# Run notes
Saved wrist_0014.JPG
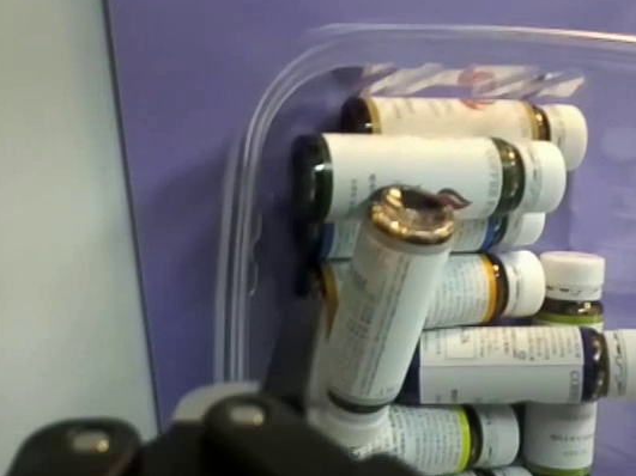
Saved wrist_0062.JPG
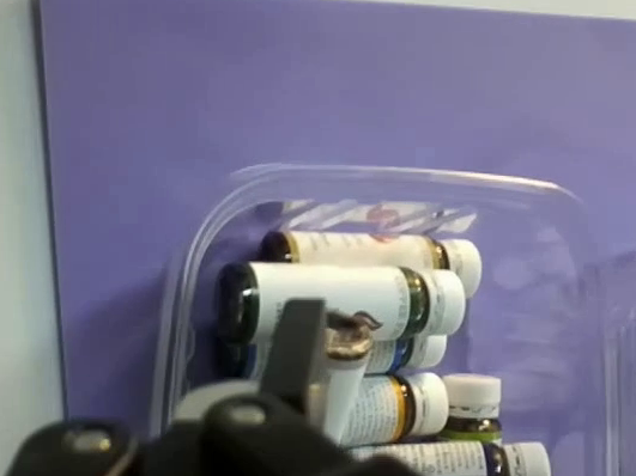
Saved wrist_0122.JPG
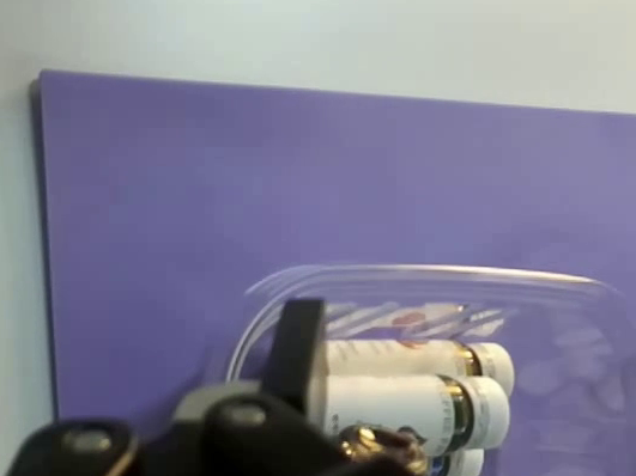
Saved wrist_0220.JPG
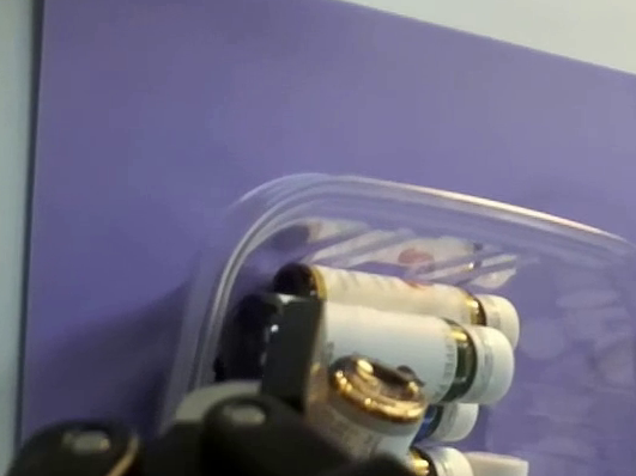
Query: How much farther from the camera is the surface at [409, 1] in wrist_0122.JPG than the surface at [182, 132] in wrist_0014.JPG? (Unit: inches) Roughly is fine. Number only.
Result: 2
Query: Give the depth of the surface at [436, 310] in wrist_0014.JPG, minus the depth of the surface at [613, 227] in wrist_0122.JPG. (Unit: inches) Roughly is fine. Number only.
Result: -4
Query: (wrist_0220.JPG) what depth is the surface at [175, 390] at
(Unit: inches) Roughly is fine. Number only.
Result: 9
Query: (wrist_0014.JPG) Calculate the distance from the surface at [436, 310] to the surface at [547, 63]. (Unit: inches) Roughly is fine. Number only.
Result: 4
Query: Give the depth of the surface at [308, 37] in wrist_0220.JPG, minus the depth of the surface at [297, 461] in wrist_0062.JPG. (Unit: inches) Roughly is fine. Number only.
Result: 6
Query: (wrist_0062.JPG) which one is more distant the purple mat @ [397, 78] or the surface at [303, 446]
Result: purple mat @ [397, 78]
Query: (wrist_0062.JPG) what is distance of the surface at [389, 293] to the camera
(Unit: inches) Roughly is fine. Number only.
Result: 11
